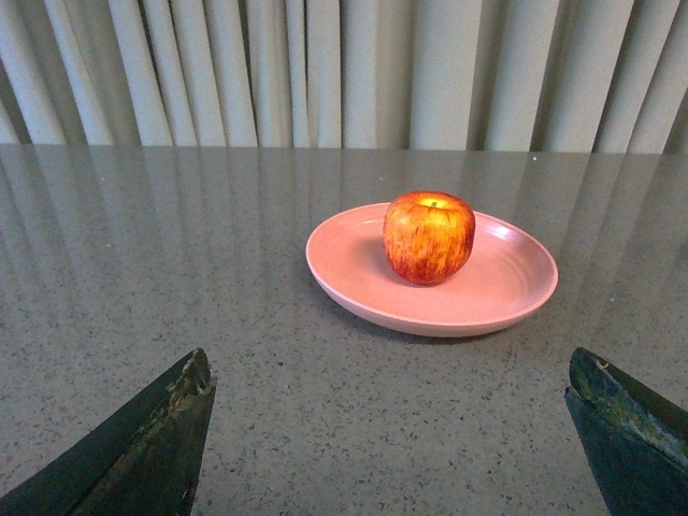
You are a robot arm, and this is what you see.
Q: What's the distance from my viewpoint to the apple @ 429,238? Measure in mm. Return JSON.
A: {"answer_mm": 302}
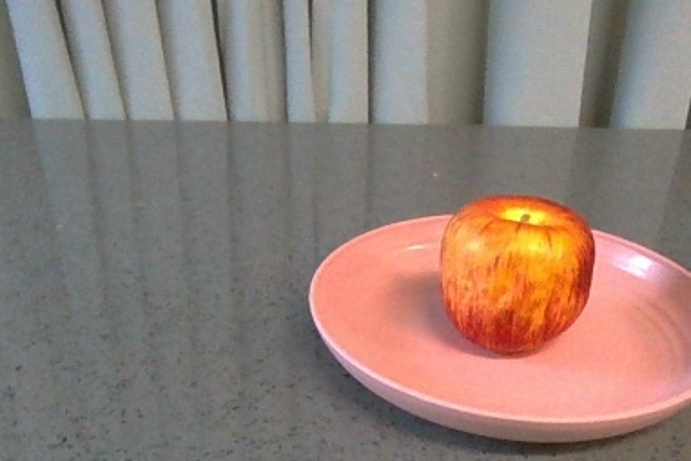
Q: What's the distance from my viewpoint to the apple @ 517,274? Measure in mm. Return JSON.
A: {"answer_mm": 301}
